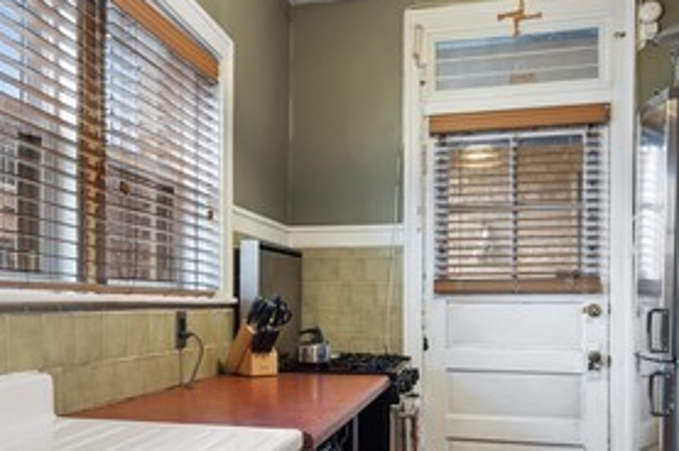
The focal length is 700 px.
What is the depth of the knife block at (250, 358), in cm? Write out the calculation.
Opposite edges: (223, 362), (278, 362)
Actual span ≈ 22.0 cm
Span in the image = 278 - 223 = 55 px
Distance = focal length × actual span / span in the image = 700 × 22.0 / 55 = 280.0 cm
